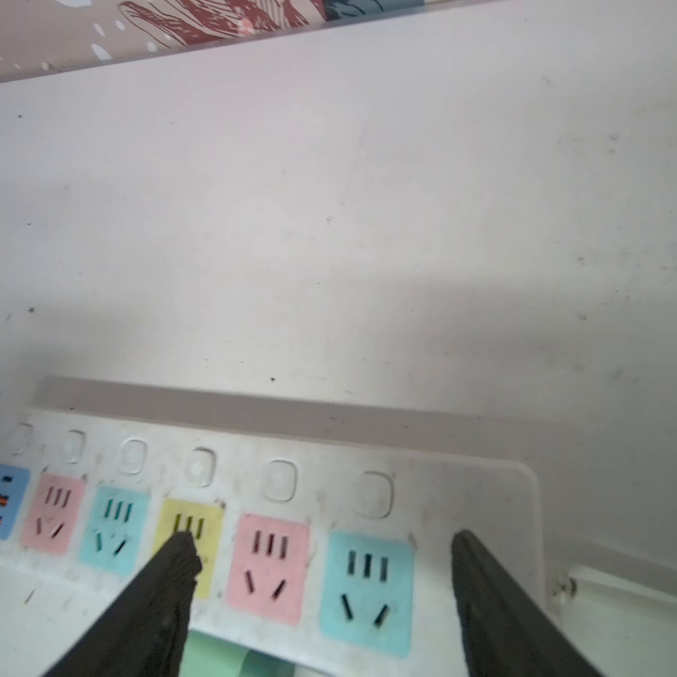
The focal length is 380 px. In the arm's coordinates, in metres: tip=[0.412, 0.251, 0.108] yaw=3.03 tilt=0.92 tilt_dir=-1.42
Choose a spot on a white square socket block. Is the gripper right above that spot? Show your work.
White square socket block: pixel (398, 495)
Going straight down, the gripper lands at: (371, 534)
Error right in the image ≈ 0.011 m
Error up in the image ≈ 0.013 m
Image right, in the arm's axes = (cos(yaw), sin(yaw)) = (cos(3.03), sin(3.03)) = (-0.994, 0.111)
Image up, in the arm's axes = (-sin(yaw), cos(yaw)) = (-0.111, -0.994)
Move = error right × image right + error up × image up = 0.011 × (-0.994, 0.111) + 0.013 × (-0.111, -0.994) = (-0.012, -0.012) m
New position = tip + move = (0.412, 0.251) + (-0.012, -0.012) = (0.400, 0.239) m
Length of the move = √((-0.012)² + (-0.012)²) = 0.017 m
Lined up (within 0.02 m)? 0.017 < 0.02, so yes
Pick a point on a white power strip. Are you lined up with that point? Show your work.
White power strip: pixel (311, 520)
Going straight down, the gripper lands at: (371, 534)
Error right in the image ≈ -0.026 m
Error up in the image ≈ 0.004 m
Image right, in the arm's axes = (cos(yaw), sin(yaw)) = (cos(3.03), sin(3.03)) = (-0.994, 0.111)
Image up, in the arm's axes = (-sin(yaw), cos(yaw)) = (-0.111, -0.994)
Move = error right × image right + error up × image up = -0.026 × (-0.994, 0.111) + 0.004 × (-0.111, -0.994) = (0.025, -0.007) m
New position = tip + move = (0.412, 0.251) + (0.025, -0.007) = (0.437, 0.244) m
Length of the move = √(0.025² + (-0.007)²) = 0.026 m
Lined up (within 0.02 m)? 0.026 ≥ 0.02, so no
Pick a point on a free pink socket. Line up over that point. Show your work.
Free pink socket: pixel (266, 584)
Going straight down, the gripper lands at: (371, 534)
Error right in the image ≈ -0.045 m
Error up in the image ≈ -0.018 m
Image right, in the arm's axes = (cos(yaw), sin(yaw)) = (cos(3.03), sin(3.03)) = (-0.994, 0.111)
Image up, in the arm's axes = (-sin(yaw), cos(yaw)) = (-0.111, -0.994)
Move = error right × image right + error up × image up = -0.045 × (-0.994, 0.111) + (-0.018) × (-0.111, -0.994) = (0.047, 0.013) m
New position = tip + move = (0.412, 0.251) + (0.047, 0.013) = (0.459, 0.264) m
Length of the move = √(0.047² + 0.013²) = 0.049 m
Lined up to begin with (within 0.02 m)? 0.049 ≥ 0.02, so no
